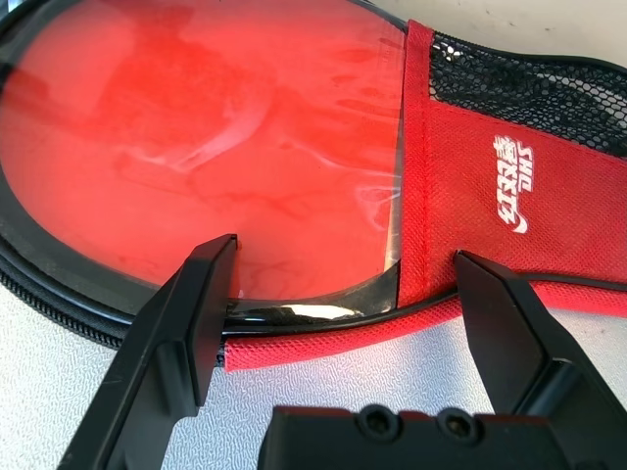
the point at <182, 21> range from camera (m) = 0.15
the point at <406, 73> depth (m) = 0.16
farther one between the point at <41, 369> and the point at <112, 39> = point at <112, 39>
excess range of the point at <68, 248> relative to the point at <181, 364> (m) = 0.04
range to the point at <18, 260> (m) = 0.11
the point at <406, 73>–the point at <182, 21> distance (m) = 0.09
